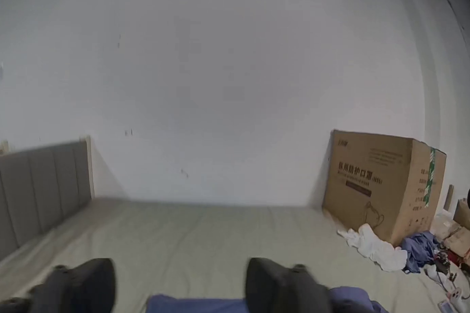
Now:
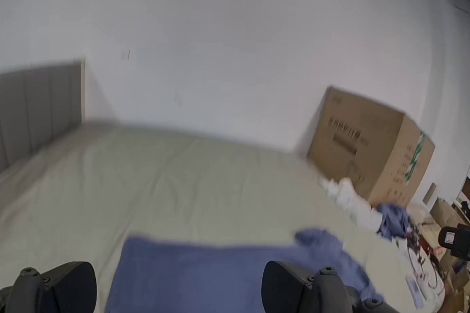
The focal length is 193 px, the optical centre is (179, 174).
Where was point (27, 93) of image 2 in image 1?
[33, 175]
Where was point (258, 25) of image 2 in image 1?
[253, 85]
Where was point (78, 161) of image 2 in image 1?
[87, 246]
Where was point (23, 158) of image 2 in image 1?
[33, 238]
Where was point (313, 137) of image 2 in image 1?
[325, 186]
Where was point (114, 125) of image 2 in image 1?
[124, 202]
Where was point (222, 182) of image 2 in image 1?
[235, 260]
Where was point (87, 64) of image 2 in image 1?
[92, 142]
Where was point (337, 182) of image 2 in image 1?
[356, 231]
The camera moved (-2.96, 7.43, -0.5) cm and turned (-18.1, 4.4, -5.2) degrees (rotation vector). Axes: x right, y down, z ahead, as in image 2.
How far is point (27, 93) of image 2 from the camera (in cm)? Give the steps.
In image 1: (33, 175)
Lens distortion: too large to triangulate
Depth by eye ≈ 55.8 cm
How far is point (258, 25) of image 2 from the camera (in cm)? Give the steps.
In image 1: (253, 85)
Lens distortion: too large to triangulate
Depth by eye ≈ 78.7 cm
